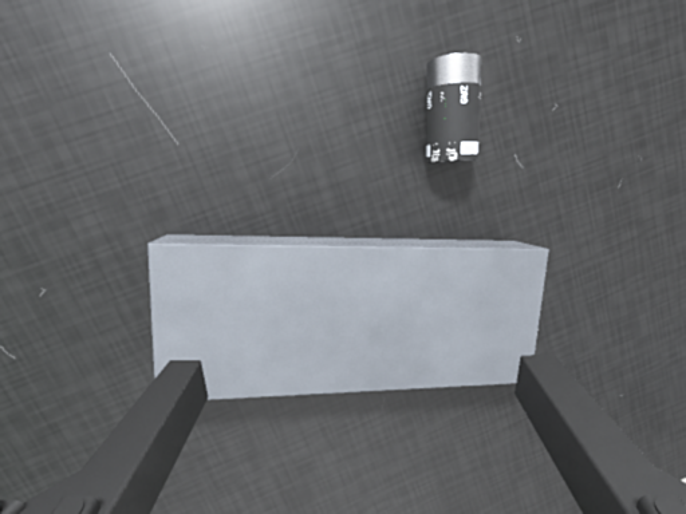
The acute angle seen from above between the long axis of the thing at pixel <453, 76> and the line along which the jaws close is 89°.
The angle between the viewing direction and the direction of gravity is 14°.
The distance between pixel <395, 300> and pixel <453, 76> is 0.138 m.
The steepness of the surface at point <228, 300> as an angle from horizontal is 0°.
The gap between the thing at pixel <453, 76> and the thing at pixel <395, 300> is 0.053 m.
